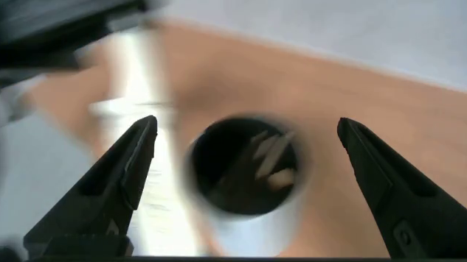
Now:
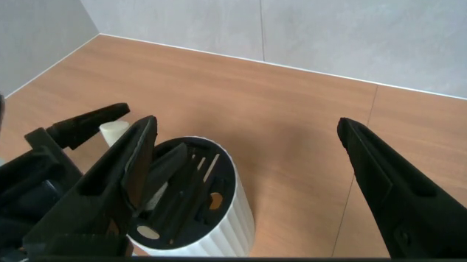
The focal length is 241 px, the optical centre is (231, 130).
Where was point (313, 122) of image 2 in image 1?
[361, 118]
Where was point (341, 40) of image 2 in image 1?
[402, 35]
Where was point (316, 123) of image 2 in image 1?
[365, 119]
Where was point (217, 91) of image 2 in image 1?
[260, 79]
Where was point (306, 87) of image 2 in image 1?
[354, 82]
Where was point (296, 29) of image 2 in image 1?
[353, 20]
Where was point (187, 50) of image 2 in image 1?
[230, 37]
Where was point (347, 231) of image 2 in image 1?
hidden
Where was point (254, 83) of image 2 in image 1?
[298, 74]
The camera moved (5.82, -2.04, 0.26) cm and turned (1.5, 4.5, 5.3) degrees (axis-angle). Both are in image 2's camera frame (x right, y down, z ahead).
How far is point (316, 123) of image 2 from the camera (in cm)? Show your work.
In image 1: (365, 119)
Lens distortion: small
With the camera's turn undone = (365, 119) rotated by (-1.5, -4.5, -5.3) degrees = (340, 115)
Parallax in x = 340 − 316 = 24 px
Pixels from centre = 340 − 231 = 109 px
Depth = (focal length × move right − pixels from centre × move ahead) ÷ parallax = (241 × 5.82 − 109 × 0.26) ÷ 24 = (1402.62 − 28.34) ÷ 24 = 1374.28 ÷ 24 = 57.3 cm
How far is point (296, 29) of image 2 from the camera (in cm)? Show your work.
In image 1: (353, 20)
Lens distortion: small
With the camera's turn undone = (353, 20) rotated by (-1.5, -4.5, -5.3) degrees = (319, 22)
Parallax in x = 319 − 296 = 23 px
Pixels from centre = 319 − 231 = 88 px
Depth = (focal length × move right − pixels from centre × move ahead) ÷ parallax = (241 × 5.82 − 88 × 0.26) ÷ 23 = (1402.62 − 22.88) ÷ 23 = 1379.74 ÷ 23 = 60.0 cm
